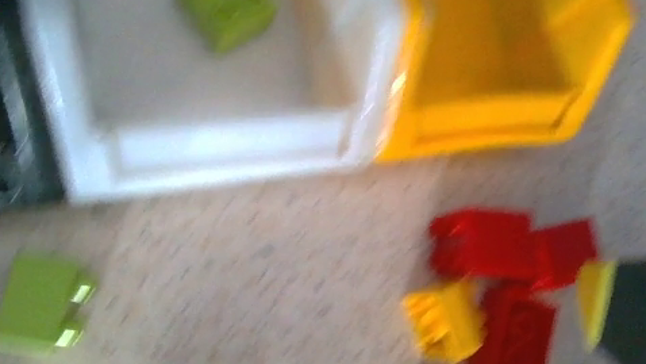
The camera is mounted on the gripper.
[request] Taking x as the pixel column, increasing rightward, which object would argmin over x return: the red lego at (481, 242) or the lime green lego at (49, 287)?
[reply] the lime green lego
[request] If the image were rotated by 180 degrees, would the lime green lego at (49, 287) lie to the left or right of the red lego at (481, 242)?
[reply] right
